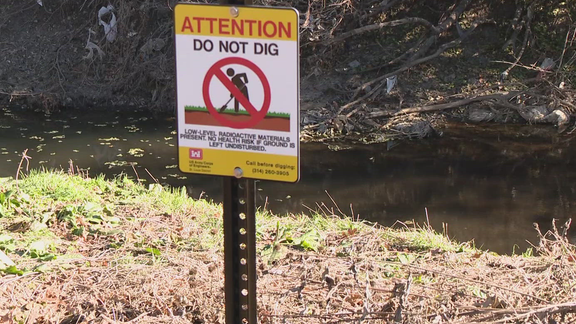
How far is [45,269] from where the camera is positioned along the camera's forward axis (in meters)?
3.99

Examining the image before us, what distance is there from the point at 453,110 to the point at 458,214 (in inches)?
164

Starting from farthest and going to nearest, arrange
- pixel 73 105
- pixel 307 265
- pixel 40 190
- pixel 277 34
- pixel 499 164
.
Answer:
pixel 73 105 > pixel 499 164 > pixel 40 190 > pixel 307 265 > pixel 277 34

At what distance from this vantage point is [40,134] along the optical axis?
11226mm

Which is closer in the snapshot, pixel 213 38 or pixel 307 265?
pixel 213 38

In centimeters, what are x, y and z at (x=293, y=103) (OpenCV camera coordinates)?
(2, -17, 212)

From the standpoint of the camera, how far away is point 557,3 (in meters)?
12.6

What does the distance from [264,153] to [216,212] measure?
3.84 metres

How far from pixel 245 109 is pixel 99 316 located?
1.81m

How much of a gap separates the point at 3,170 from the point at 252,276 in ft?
25.5

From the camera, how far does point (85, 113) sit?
501 inches

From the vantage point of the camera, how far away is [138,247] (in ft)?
14.8

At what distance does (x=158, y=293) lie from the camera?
3720mm

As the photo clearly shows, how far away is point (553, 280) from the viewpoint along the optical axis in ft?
12.3

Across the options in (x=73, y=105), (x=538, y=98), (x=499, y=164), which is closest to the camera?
(x=499, y=164)

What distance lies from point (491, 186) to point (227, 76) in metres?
6.72

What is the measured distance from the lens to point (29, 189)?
19.5 ft

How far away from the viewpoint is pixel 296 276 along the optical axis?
13.1 feet

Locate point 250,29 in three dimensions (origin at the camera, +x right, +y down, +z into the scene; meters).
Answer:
(-0.11, -0.38, 2.11)

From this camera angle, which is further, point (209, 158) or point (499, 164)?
point (499, 164)

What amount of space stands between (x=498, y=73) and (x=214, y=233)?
27.3 feet

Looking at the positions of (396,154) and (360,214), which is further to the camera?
(396,154)

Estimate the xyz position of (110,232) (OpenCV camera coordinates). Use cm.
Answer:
(-117, 46, 486)
